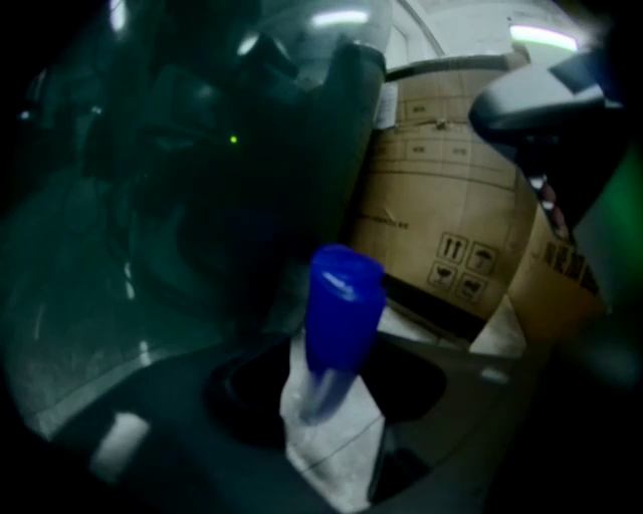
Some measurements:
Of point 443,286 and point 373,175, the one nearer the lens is point 443,286.
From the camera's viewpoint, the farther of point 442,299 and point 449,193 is point 442,299.
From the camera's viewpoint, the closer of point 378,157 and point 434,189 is point 434,189.
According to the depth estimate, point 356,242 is 33cm from the camera.
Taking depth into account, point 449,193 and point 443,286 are 15cm apart.
